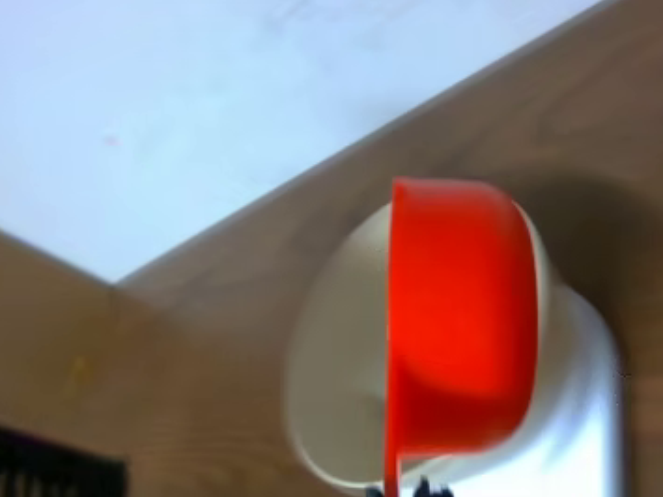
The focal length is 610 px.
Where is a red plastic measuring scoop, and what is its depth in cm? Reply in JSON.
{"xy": [439, 378], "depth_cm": 9.3}
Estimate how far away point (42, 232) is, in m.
0.871
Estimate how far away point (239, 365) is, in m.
0.601
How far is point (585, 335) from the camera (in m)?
0.314
